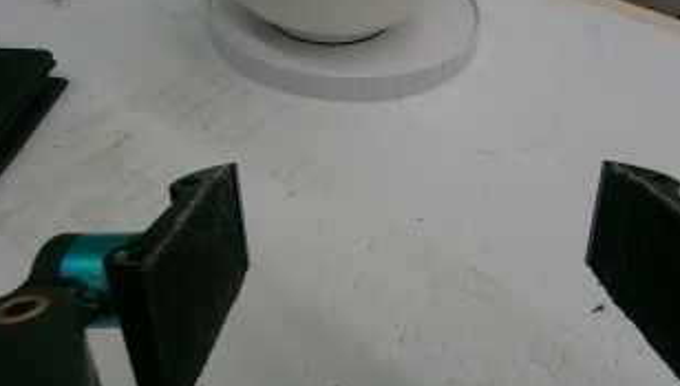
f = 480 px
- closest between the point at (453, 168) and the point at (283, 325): the point at (283, 325)
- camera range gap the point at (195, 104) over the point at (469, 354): 3.6 inches
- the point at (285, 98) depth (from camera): 10.1 inches
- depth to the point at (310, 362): 6.2 inches
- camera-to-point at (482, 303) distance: 6.8 inches
